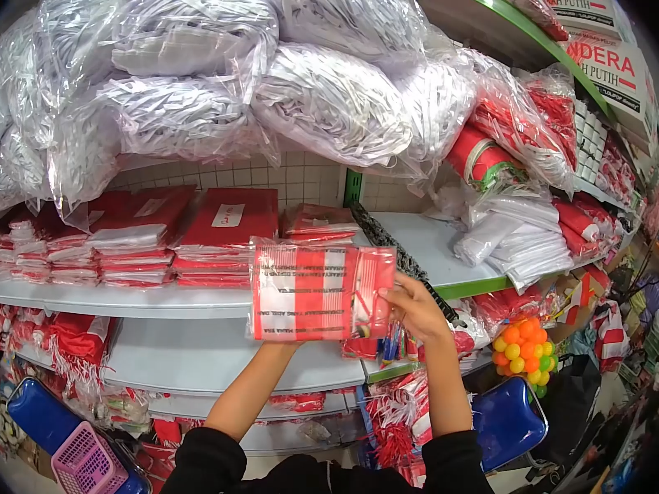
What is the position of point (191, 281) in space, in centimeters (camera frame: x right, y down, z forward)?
(-26.5, 6.7, 43.2)

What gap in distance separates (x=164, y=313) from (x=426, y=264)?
1.900 ft

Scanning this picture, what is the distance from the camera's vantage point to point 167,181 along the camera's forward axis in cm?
60.5

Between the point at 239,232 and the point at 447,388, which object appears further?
the point at 239,232

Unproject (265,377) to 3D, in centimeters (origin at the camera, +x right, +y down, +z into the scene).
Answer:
(-9.2, 19.3, 33.0)

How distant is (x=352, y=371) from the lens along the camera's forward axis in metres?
0.684

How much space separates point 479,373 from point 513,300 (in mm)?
685

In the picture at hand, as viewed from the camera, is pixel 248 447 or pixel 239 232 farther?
pixel 248 447

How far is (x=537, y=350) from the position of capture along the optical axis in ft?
1.991

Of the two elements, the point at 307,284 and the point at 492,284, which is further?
the point at 492,284

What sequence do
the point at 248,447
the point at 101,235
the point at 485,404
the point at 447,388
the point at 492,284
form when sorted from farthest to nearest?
the point at 248,447 > the point at 485,404 > the point at 492,284 > the point at 101,235 > the point at 447,388

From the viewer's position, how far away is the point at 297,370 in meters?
0.681

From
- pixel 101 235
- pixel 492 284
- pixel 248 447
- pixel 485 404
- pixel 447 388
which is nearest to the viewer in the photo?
pixel 447 388

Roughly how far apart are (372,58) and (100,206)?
736 millimetres

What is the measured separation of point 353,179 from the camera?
2.307 ft

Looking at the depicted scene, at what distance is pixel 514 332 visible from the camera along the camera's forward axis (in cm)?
68.2

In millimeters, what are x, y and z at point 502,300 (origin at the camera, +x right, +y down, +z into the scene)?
(652, 195, 773)

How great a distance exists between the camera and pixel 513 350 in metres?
0.668

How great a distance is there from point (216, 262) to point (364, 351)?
0.498 m

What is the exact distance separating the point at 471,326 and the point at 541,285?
1.566 ft

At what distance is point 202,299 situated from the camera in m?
0.424

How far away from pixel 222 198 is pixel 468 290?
630mm

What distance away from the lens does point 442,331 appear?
32.5 cm
